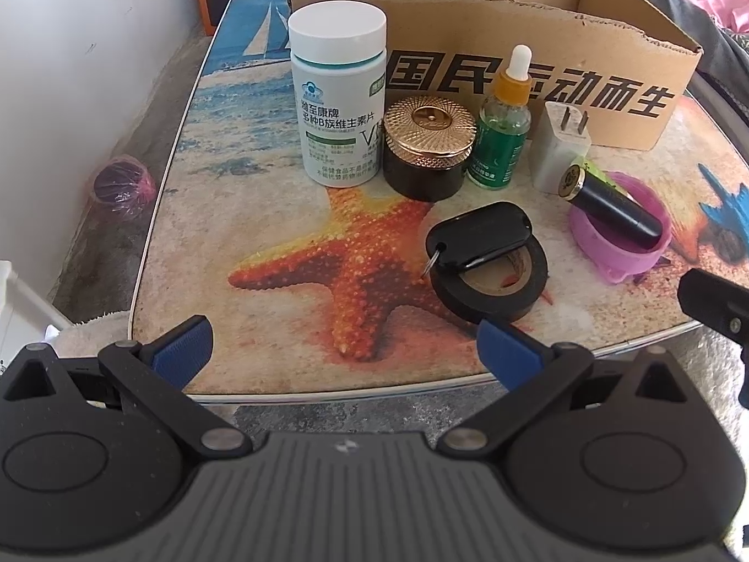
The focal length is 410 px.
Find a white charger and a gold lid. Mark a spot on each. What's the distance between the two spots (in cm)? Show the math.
White charger: at (560, 141), depth ≈ 22.5 cm
Gold lid: at (431, 131), depth ≈ 22.7 cm
Gap across the image ≈ 8.3 cm
Depth gap = 22.7 - 22.5 = 0.2 cm
Total distance = √(gap across the image² + depth gap²) = √(8.3² + 0.2²) = 8.3 cm
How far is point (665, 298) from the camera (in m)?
0.20
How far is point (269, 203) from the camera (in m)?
0.26
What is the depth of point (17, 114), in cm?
61.0
